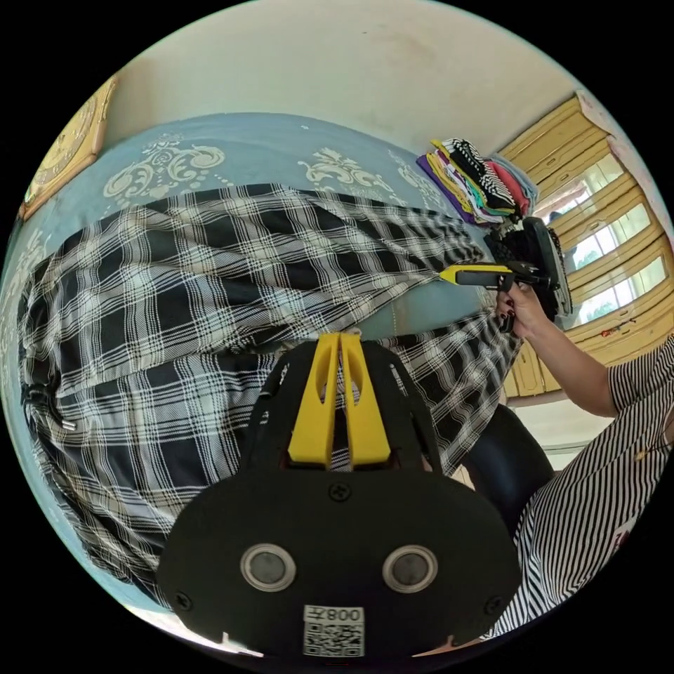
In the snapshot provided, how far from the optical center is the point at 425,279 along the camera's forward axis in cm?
37.1

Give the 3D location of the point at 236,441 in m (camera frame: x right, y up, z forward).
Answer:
(-0.100, -0.097, 0.162)

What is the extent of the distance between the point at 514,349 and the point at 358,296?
0.559 meters

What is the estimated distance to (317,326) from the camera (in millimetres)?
246

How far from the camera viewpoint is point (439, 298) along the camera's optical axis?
0.379m

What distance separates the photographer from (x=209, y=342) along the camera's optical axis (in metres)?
0.188

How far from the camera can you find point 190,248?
199 millimetres

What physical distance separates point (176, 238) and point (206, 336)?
158mm

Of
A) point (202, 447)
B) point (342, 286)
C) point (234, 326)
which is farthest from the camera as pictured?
point (342, 286)

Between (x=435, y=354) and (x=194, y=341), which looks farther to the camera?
(x=435, y=354)

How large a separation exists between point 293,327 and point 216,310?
0.094 m

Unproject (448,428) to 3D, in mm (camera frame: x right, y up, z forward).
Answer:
(180, -142, 278)

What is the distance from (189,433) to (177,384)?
5.0 centimetres

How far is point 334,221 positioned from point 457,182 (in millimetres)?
838

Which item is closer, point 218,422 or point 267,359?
point 218,422

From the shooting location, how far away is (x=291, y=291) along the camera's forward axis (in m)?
0.248

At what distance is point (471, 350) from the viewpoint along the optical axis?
363 mm

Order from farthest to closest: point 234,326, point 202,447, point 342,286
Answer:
point 342,286
point 234,326
point 202,447

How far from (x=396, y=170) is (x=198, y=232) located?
711mm

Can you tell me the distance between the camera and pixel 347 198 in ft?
1.132

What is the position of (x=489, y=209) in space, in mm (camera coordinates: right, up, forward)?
(703, 620, 628)

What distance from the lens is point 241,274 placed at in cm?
22.6

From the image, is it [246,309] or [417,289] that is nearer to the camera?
[246,309]
